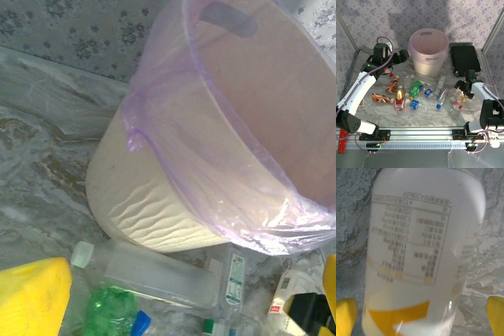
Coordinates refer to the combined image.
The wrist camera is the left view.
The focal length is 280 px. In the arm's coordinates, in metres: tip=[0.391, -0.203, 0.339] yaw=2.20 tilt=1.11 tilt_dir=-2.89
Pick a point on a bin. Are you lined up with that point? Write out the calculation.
Bin: pixel (259, 126)
Spot straight below the gripper: (33, 312)
Gap right in the image ≈ 0.216 m
Gap up in the image ≈ 0.254 m
Image right, in the arm's axes = (cos(yaw), sin(yaw)) = (cos(2.20), sin(2.20)) = (-0.589, 0.808)
Image up, in the arm's axes = (-sin(yaw), cos(yaw)) = (-0.808, -0.589)
Move = gap right × image right + gap up × image up = 0.216 × (-0.589, 0.808) + 0.254 × (-0.808, -0.589) = (-0.332, 0.025) m
Goal = tip + move = (0.391, -0.203) + (-0.332, 0.025) = (0.059, -0.178) m
Length of the move = √((-0.332)² + 0.025²) = 0.333 m
Lined up (within 0.02 m)? 0.333 ≥ 0.02, so no
